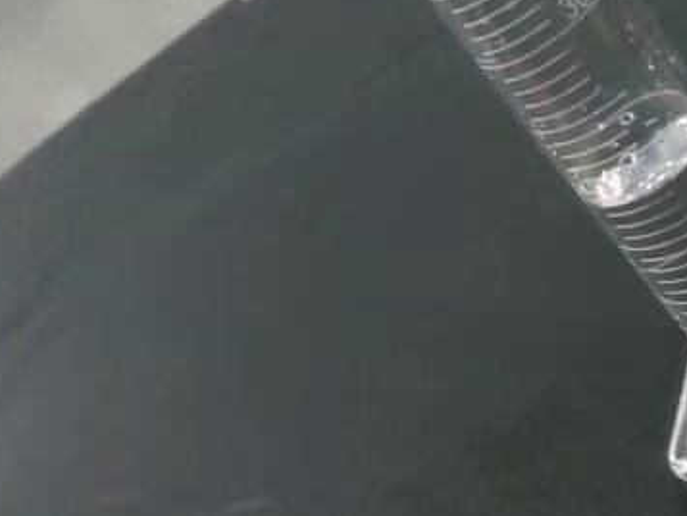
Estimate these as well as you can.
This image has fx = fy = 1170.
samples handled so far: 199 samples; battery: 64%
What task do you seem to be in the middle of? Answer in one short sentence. It may be a lab task with clear measuring containers, but the photo doesn't show enough to be certain.
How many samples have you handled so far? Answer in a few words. 199 samples
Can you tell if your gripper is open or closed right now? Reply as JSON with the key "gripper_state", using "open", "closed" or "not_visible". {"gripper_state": "not_visible"}
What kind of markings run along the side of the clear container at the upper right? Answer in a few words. White graduation lines
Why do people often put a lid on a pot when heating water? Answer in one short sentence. A lid traps heat, so the water boils faster.
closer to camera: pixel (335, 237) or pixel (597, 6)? Pixel (597, 6)
